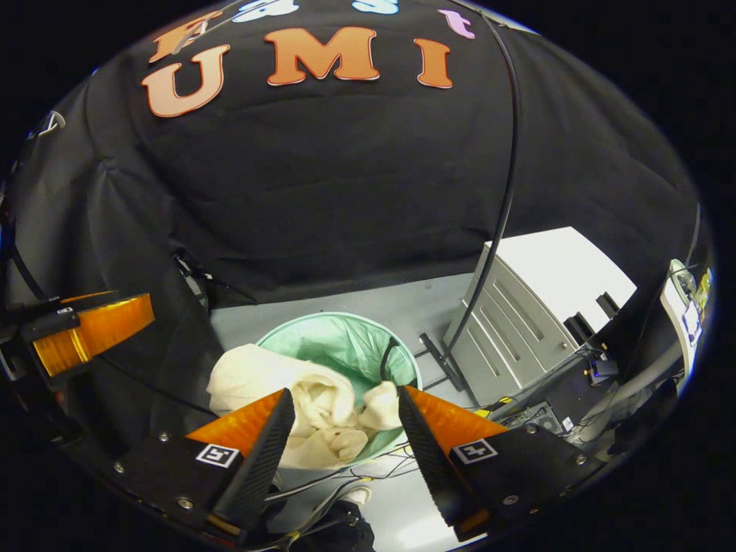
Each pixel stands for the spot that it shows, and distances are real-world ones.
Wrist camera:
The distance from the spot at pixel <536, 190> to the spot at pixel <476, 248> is 543mm.
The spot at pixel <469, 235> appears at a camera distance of 1231mm.
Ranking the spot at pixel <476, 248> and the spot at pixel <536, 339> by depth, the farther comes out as the spot at pixel <476, 248>.
